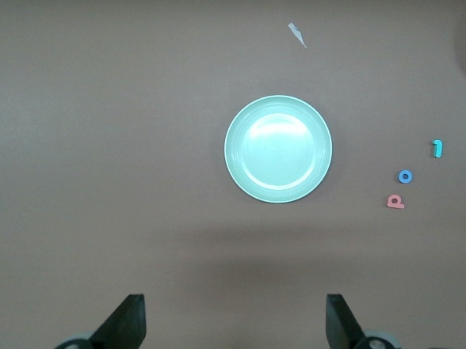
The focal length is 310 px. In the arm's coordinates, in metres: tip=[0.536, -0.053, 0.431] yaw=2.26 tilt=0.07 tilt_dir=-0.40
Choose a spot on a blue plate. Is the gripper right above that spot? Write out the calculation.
Blue plate: at (277, 149)
Where the gripper would land: (265, 190)
Error right in the picture: about 0.025 m
Error up in the picture: about 0.077 m
Picture right, in the arm's axes = (cos(yaw), sin(yaw)) = (cos(2.26), sin(2.26)) = (-0.636, 0.772)
Picture up, in the arm's axes = (-sin(yaw), cos(yaw)) = (-0.772, -0.636)
Move = error right * picture right + error up * picture up = 0.025 * (-0.636, 0.772) + 0.077 * (-0.772, -0.636) = (-0.075, -0.030) m
Target = tip + move = (0.536, -0.053) + (-0.075, -0.030) = (0.461, -0.083) m
Distance to move = sqrt((-0.075)^2 + (-0.030)^2) = 0.081 m
Lined up (within 0.02 m)? 0.081 >= 0.02, so no
